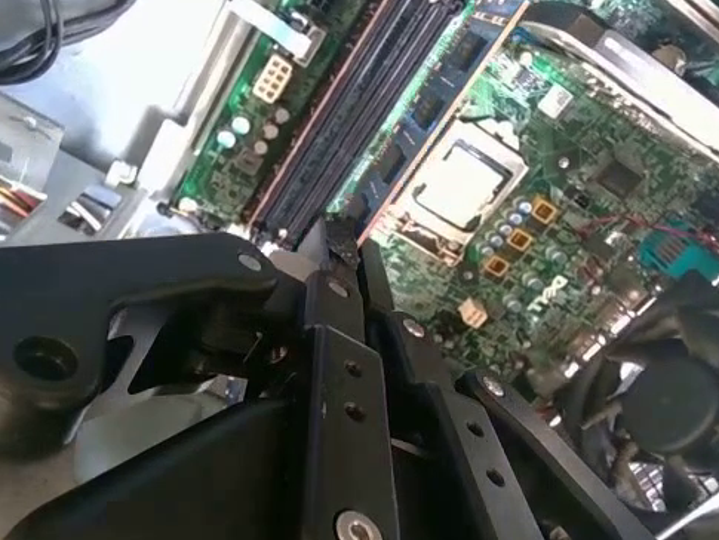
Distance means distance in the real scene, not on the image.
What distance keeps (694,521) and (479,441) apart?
179 millimetres

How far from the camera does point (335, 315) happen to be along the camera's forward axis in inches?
4.48

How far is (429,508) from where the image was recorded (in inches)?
3.24

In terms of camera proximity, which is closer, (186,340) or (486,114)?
(186,340)

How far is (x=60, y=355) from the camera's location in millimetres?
69

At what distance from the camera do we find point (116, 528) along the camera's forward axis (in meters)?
0.06

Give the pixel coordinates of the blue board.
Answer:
[439,101]

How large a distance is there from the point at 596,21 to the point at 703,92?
0.365 feet

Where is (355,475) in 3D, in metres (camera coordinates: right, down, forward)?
(-0.001, 0.025, 0.071)

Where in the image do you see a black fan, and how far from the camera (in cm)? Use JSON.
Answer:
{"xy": [676, 393], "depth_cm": 24.9}

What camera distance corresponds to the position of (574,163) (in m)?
0.30

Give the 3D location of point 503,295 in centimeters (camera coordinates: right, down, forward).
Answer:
(8.0, 1.5, 33.4)

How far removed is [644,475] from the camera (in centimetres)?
24.5

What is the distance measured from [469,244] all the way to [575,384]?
0.291 ft

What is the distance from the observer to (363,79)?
0.27 metres

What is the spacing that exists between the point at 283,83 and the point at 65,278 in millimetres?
199

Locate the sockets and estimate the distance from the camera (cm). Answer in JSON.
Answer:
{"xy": [350, 110], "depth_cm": 27.1}

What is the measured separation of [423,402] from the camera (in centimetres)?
10.0

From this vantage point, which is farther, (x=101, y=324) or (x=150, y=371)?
(x=150, y=371)

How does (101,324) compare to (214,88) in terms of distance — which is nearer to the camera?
(101,324)
